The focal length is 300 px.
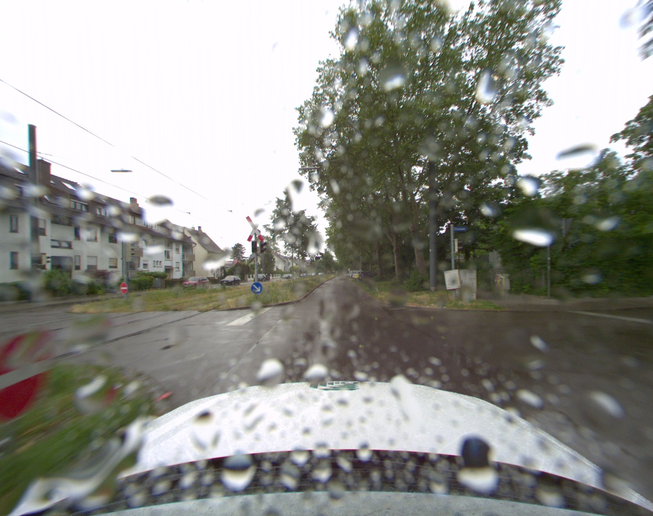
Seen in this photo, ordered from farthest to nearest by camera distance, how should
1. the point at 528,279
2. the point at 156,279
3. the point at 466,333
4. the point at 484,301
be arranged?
1. the point at 156,279
2. the point at 528,279
3. the point at 484,301
4. the point at 466,333

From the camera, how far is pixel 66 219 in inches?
1094

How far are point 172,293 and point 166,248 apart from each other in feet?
86.8

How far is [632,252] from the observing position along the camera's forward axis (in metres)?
12.9

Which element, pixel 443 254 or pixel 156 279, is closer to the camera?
pixel 443 254

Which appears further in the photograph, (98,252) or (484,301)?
(98,252)

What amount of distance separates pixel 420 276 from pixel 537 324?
11471mm

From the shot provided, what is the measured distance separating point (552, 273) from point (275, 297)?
1297cm

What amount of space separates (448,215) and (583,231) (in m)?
9.50

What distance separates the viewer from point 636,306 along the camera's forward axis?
36.0ft

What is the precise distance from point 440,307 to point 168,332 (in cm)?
1059

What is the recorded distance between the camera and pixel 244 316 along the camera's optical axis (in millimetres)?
13986

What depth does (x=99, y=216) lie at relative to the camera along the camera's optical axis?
105ft

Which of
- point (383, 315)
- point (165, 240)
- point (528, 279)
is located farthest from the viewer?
point (165, 240)

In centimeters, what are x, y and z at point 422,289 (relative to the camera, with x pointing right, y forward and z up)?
(625, 1922, -203)

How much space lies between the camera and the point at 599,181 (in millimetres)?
14783

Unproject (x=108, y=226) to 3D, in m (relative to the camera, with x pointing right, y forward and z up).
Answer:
(-22.87, 31.41, 3.17)

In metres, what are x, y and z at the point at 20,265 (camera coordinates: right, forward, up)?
(-23.43, 22.95, -0.58)

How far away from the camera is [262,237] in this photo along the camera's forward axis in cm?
1450

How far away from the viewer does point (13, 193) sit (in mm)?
23460

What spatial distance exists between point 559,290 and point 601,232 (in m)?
2.94

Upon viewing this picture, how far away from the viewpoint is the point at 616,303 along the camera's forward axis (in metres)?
11.7

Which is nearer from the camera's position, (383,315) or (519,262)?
(383,315)
